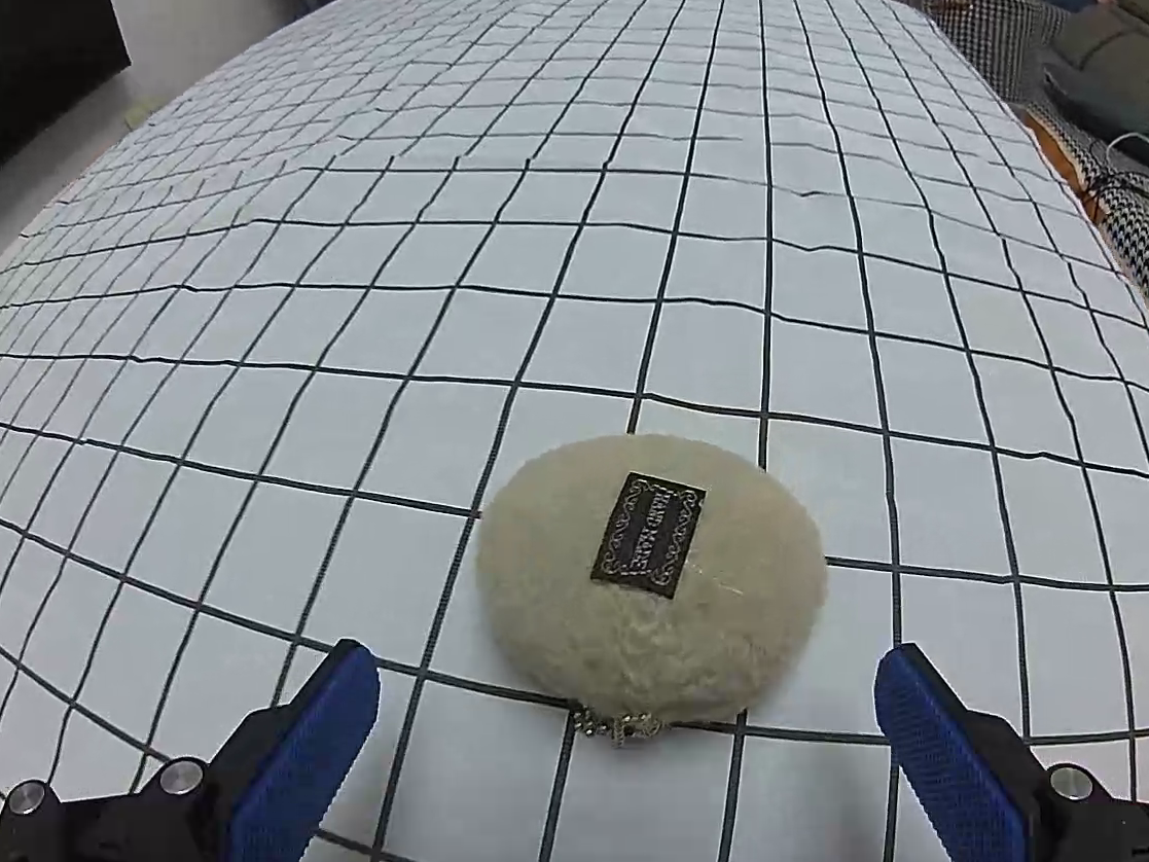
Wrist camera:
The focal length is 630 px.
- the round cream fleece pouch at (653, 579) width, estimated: 0.070 m
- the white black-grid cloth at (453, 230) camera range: 0.254 m
